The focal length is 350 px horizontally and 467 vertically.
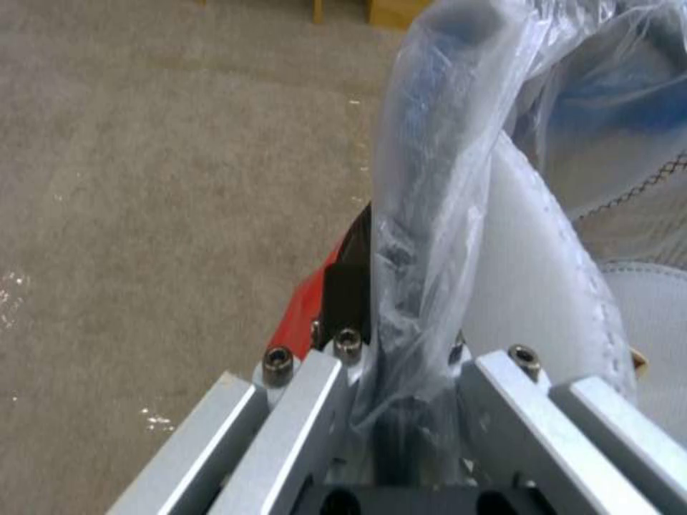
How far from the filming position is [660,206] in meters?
0.162

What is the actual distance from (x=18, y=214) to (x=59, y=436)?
0.310 metres

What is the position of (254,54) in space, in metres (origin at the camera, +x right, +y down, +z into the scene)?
(-0.218, -0.383, 0.884)

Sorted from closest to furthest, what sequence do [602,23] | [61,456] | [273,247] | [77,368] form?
[602,23] < [61,456] < [77,368] < [273,247]

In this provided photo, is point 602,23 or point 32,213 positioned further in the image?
point 32,213

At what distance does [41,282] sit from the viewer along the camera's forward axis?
0.517 meters

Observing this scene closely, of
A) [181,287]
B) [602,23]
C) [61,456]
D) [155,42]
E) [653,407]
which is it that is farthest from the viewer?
[155,42]

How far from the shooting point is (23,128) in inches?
25.61

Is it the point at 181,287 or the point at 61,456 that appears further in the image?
the point at 181,287

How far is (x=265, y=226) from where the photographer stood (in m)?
0.636

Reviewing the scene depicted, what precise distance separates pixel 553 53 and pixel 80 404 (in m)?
0.564

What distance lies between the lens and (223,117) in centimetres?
75.4

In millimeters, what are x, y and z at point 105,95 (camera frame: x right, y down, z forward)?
(-491, -251, 726)

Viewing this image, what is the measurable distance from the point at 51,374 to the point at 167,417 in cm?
16.1

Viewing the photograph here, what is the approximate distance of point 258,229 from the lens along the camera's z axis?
631 millimetres

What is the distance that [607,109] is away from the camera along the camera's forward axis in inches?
5.66

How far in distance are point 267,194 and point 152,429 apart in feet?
1.165

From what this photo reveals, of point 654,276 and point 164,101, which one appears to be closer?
point 654,276

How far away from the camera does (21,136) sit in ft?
2.101

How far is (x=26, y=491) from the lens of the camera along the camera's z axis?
0.400 meters

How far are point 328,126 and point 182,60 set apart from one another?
1.213ft

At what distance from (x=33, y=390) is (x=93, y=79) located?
52.6 centimetres

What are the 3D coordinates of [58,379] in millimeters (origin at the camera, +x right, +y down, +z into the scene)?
(-374, 124, 459)
